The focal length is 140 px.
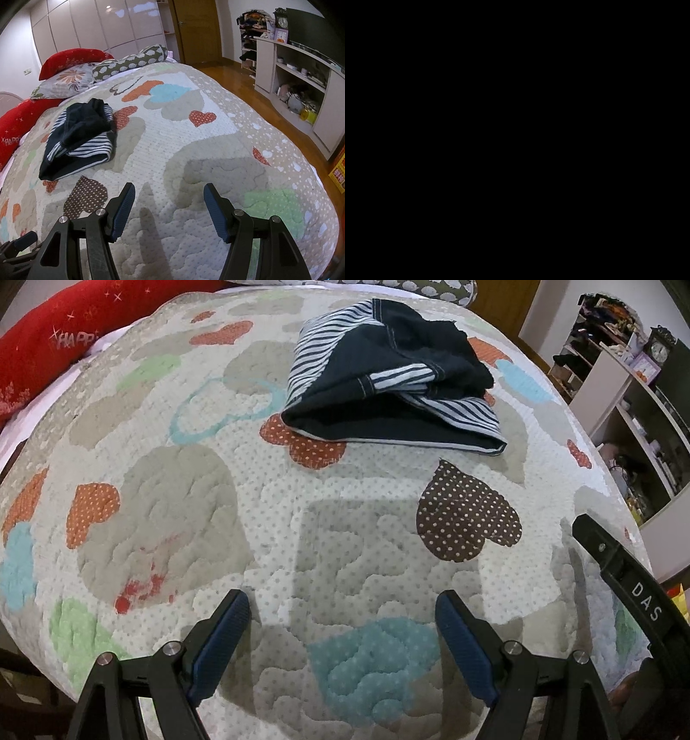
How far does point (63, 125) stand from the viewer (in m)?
0.196

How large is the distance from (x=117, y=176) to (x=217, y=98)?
231 millimetres

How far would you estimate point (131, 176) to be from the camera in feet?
0.506

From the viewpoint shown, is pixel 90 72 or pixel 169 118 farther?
pixel 90 72

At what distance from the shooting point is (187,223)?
0.106m

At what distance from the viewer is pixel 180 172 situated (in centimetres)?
14.7

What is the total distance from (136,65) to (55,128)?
21.22 inches

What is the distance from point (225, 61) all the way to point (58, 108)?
303.9 centimetres

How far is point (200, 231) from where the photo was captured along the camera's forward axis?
0.324ft

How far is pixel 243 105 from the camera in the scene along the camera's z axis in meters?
0.247

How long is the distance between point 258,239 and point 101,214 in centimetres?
13.1

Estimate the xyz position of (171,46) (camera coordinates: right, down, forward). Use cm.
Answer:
(-0.7, -184.3, 222.9)

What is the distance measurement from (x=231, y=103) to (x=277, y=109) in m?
1.226

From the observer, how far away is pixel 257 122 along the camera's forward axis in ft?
0.661

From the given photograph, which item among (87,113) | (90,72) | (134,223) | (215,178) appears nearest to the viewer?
(134,223)

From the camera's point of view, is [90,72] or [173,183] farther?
[90,72]

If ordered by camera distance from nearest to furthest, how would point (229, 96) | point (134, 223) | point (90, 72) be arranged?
point (134, 223) < point (229, 96) < point (90, 72)

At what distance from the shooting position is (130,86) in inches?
15.39

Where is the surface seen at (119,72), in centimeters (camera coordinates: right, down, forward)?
(-26.8, -35.2, 60.7)

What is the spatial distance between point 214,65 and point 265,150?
2666mm

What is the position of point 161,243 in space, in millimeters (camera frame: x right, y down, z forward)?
(-10, 91, 94)

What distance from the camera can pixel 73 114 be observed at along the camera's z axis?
0.212 m

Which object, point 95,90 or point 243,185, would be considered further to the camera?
point 95,90
